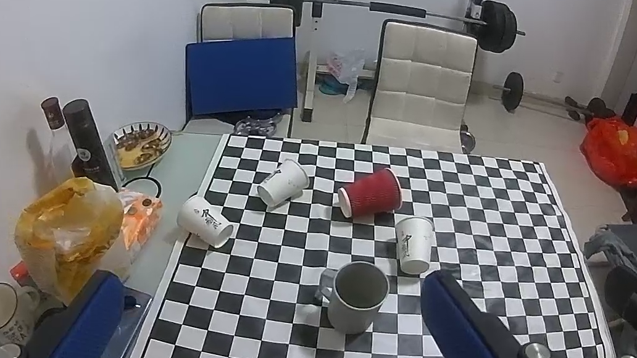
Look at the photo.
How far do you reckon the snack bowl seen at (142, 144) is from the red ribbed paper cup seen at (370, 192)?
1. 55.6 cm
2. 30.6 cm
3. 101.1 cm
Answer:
1.
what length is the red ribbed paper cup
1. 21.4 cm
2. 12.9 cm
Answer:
2.
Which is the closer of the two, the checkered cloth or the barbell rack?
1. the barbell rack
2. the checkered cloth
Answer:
2.
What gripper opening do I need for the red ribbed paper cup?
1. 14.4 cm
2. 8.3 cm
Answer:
2.
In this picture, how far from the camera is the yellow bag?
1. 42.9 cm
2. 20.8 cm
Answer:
1.
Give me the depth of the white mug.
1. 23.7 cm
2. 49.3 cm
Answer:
2.
